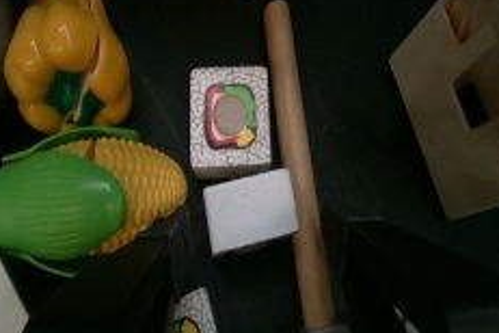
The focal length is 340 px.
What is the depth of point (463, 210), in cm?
16.7
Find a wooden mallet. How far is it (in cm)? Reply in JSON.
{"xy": [297, 161], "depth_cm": 16.7}
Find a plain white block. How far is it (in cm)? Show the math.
Position in the image: (249, 215)
Endpoints: (209, 221), (292, 200)
Apparent size = sqrt((292 - 209)**2 + (221 - 200)**2) = 86 px
Physical size ~ 3.6 cm
Depth = focal length * physical size / apparent size = 340 * 3.6 / 86 = 14.2 cm
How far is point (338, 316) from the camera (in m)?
0.17
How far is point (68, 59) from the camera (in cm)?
13.9
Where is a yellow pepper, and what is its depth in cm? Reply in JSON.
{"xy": [65, 48], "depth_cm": 13.8}
